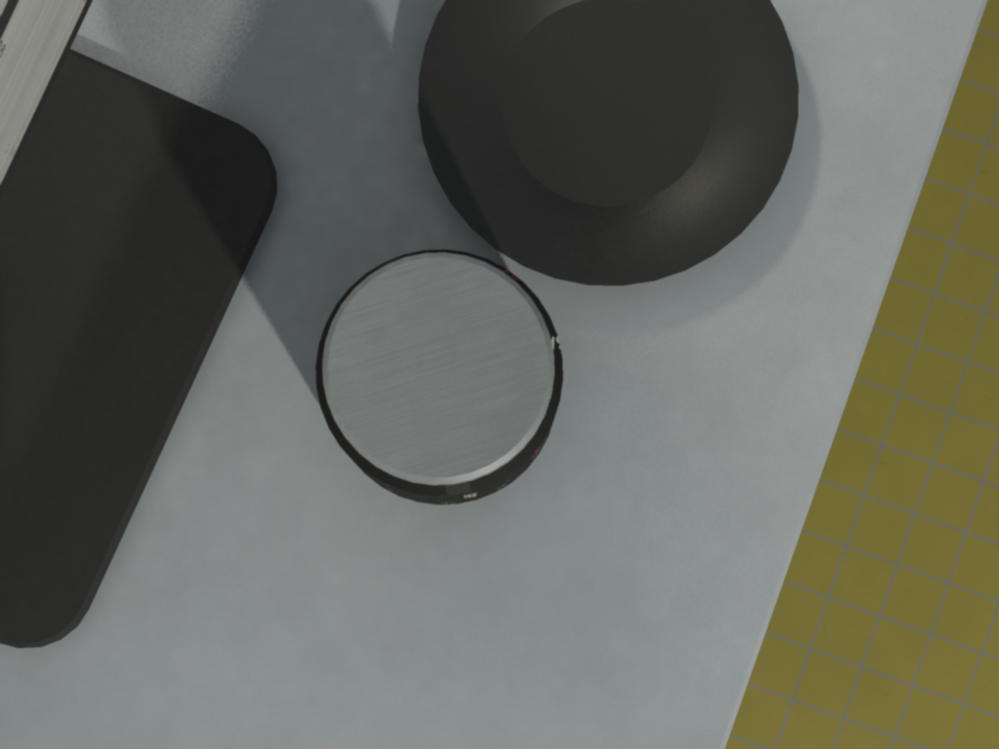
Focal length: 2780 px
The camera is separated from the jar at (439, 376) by 38.0 inches.
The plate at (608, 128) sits 42.6 inches from the camera.
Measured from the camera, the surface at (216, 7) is 42.9 inches away.
